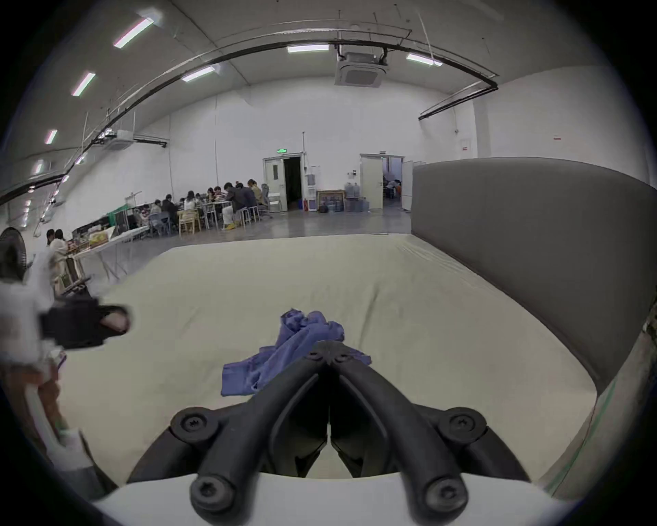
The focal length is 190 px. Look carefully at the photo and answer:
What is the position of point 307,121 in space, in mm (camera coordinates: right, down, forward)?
(-757, -5189, 5906)

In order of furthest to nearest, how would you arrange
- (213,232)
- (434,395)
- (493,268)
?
(213,232), (493,268), (434,395)

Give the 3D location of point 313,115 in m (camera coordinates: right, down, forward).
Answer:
(-0.545, -5.414, 5.824)

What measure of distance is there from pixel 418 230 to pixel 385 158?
698.9cm

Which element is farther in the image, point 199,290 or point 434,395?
point 199,290

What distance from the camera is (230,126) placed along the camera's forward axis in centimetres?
568.4

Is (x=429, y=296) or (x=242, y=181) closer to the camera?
(x=429, y=296)

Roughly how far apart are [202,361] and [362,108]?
8.257 metres

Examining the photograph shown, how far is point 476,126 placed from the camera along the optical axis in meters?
4.698

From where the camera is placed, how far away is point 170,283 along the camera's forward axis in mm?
721

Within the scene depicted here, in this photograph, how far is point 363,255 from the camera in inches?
38.15

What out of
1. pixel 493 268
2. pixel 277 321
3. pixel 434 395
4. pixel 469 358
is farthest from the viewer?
pixel 493 268

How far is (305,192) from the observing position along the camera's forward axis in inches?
267.51

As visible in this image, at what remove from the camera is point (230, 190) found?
4.275 metres

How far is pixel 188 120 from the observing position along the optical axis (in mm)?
5248

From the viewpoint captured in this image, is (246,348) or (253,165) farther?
(253,165)

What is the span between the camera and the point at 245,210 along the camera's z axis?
4869 millimetres

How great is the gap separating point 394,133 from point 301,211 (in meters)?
4.764

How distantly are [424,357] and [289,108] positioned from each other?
8.119m

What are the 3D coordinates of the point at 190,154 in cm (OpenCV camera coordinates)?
(-568.5, -446.4, 588.0)

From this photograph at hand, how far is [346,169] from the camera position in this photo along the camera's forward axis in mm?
6672

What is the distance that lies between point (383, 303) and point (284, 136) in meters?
7.506

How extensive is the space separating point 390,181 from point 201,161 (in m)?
7.857
